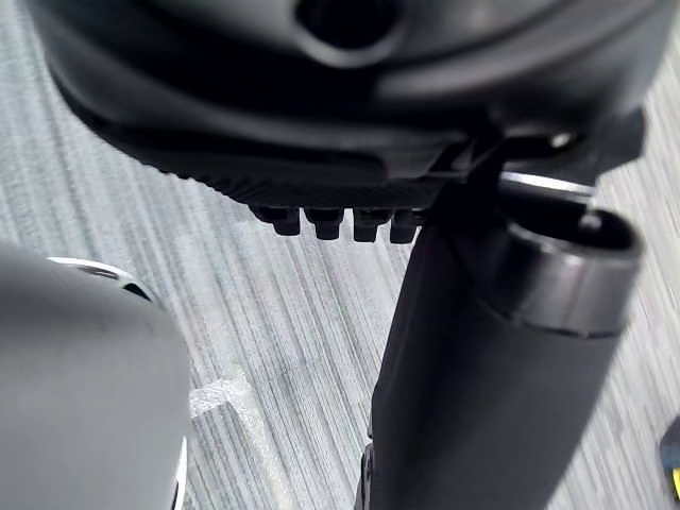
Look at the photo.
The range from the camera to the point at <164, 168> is 72 millimeters.
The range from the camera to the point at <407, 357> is 59 millimeters.
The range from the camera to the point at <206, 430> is 534 millimeters.
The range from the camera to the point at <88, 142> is 503 millimeters.
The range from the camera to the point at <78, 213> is 489 millimeters.
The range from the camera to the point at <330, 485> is 604 millimeters.
